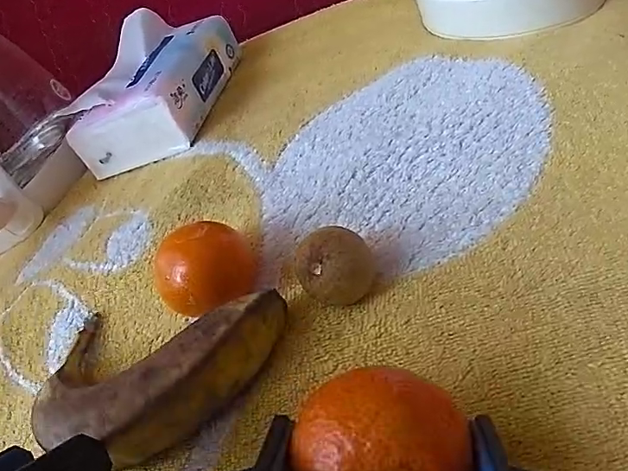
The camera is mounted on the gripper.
Question: Suppose the orange at (x=381, y=443) and the banana were shifted, keeping their distances from the camera, so it looked straight through both. Which would be in front, the banana or the orange at (x=381, y=443)? Return JSON.
Answer: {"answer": "the orange"}

Question: Between the orange at (x=381, y=443) and the banana, which would min() with key set to pixel x return, the orange at (x=381, y=443) or the banana? Return JSON.
Answer: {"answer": "the banana"}

Question: Does the banana appear somewhere other than left of the photo's centre? Return JSON.
Answer: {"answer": "no"}

Question: Subtracting the camera distance of the banana from that of the orange at (x=381, y=443), is the result negative or positive? Return JSON.
Answer: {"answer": "negative"}

Question: Sorting the banana and the small brown fruit at (x=333, y=264) by pixel row counted from the top, smallest first, which ends up first in the list: the small brown fruit at (x=333, y=264) or the banana? Return JSON.
Answer: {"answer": "the small brown fruit"}

